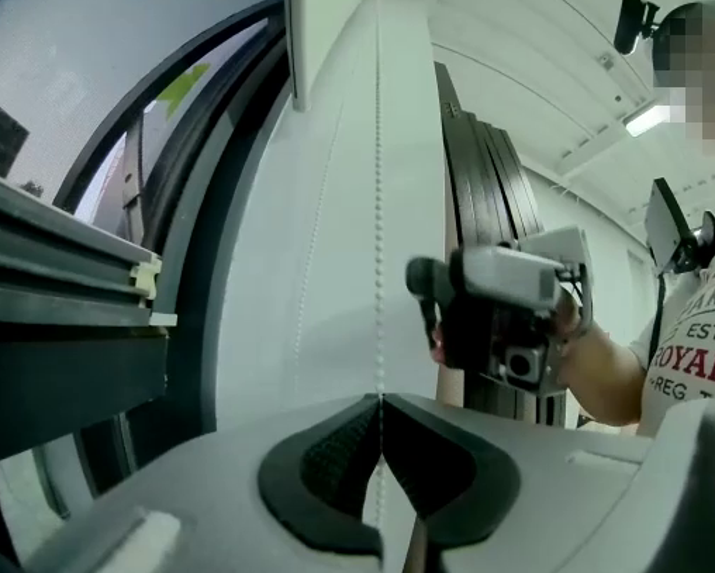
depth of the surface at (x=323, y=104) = 0.27 m
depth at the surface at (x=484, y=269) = 0.09 m
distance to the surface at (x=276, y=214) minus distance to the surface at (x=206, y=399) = 0.06 m
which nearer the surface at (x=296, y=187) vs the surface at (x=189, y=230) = the surface at (x=189, y=230)
